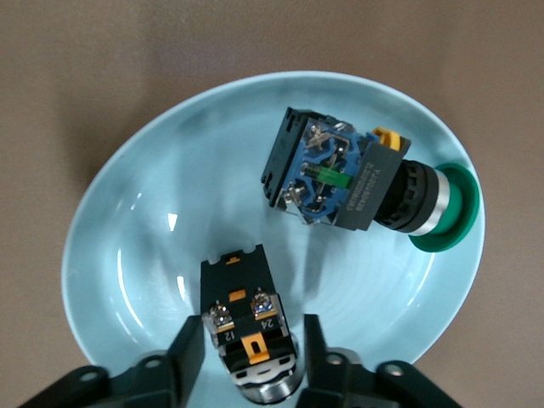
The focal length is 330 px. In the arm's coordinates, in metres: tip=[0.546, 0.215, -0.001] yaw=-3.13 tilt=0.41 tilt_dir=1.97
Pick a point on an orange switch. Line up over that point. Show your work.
Orange switch: pixel (257, 350)
Spot straight below the gripper: (253, 332)
Gap right in the image ≈ -0.001 m
Gap up in the image ≈ 0.023 m, after correcting for the viewing angle (in raw pixels, the point is below the landing spot)
Image right, in the arm's axes = (cos(yaw), sin(yaw)) = (cos(-3.13), sin(-3.13)) = (-1.000, -0.012)
Image up, in the arm's axes = (-sin(yaw), cos(yaw)) = (0.012, -1.000)
Move = gap right × image right + gap up × image up = -0.001 × (-1.000, -0.012) + 0.023 × (0.012, -1.000) = (0.001, -0.023) m
Goal = tip + move = (0.546, 0.215) + (0.001, -0.023) = (0.547, 0.192) m
Distance to move = √(0.001² + (-0.023)²) = 0.023 m
Already lined up (within 0.02 m)? 0.023 ≥ 0.02, so no
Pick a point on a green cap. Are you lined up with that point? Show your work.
Green cap: pixel (461, 209)
Spot straight below the gripper: (253, 332)
Gap right in the image ≈ 0.083 m
Gap up in the image ≈ 0.070 m
Image right, in the arm's axes = (cos(yaw), sin(yaw)) = (cos(-3.13), sin(-3.13)) = (-1.000, -0.012)
Image up, in the arm's axes = (-sin(yaw), cos(yaw)) = (0.012, -1.000)
Move = gap right × image right + gap up × image up = 0.083 × (-1.000, -0.012) + 0.070 × (0.012, -1.000) = (-0.082, -0.071) m
Goal = tip + move = (0.546, 0.215) + (-0.082, -0.071) = (0.464, 0.144) m
Distance to move = √((-0.082)² + (-0.071)²) = 0.108 m
Lined up (within 0.02 m)? 0.108 ≥ 0.02, so no
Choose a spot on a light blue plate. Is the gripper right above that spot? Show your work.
Light blue plate: pixel (128, 255)
Spot straight below the gripper: (253, 332)
Gap right in the image ≈ -0.051 m
Gap up in the image ≈ 0.048 m
Image right, in the arm's axes = (cos(yaw), sin(yaw)) = (cos(-3.13), sin(-3.13)) = (-1.000, -0.012)
Image up, in the arm's axes = (-sin(yaw), cos(yaw)) = (0.012, -1.000)
Move = gap right × image right + gap up × image up = -0.051 × (-1.000, -0.012) + 0.048 × (0.012, -1.000) = (0.052, -0.047) m
Goal = tip + move = (0.546, 0.215) + (0.052, -0.047) = (0.598, 0.168) m
Distance to move = √(0.052² + (-0.047)²) = 0.070 m
Lined up (within 0.02 m)? 0.070 ≥ 0.02, so no
